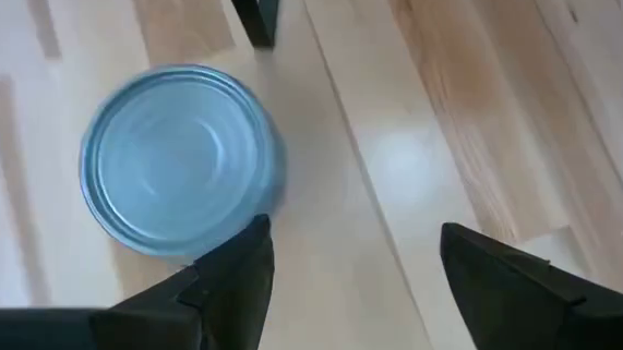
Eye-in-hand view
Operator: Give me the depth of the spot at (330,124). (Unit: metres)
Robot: 0.183 m
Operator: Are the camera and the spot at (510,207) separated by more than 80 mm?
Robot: yes
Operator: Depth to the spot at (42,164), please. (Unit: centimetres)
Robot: 18.8 cm
